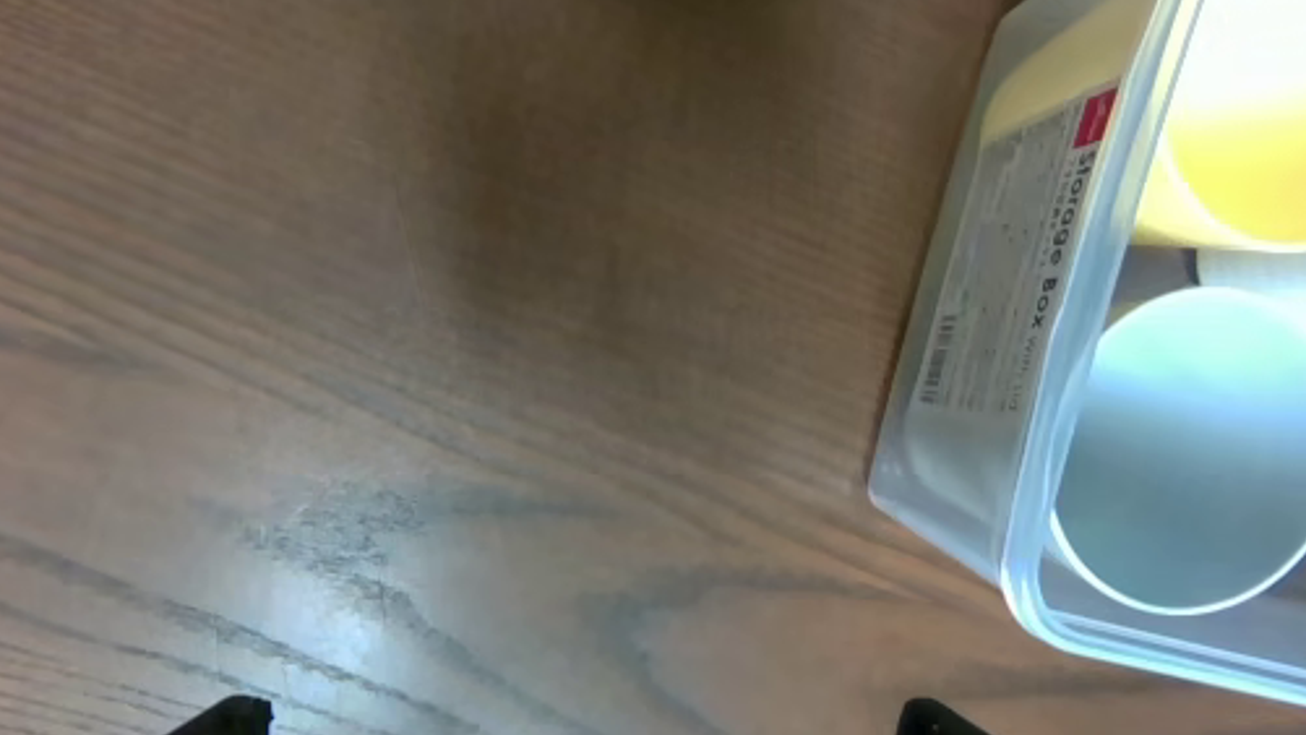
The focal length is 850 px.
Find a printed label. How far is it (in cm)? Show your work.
Location: (1007, 277)
Endpoints: (971, 410), (1049, 115)
Size in pixels = √((1049 − 971)² + (410 − 115)²) = 305 px
Actual size ≈ 7.4 cm
Depth = focal length × actual size ÷ size in pixels = 850 × 7.4 ÷ 305 = 20.6 cm
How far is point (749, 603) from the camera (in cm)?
27.9
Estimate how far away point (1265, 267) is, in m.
0.232
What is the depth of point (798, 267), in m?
0.266
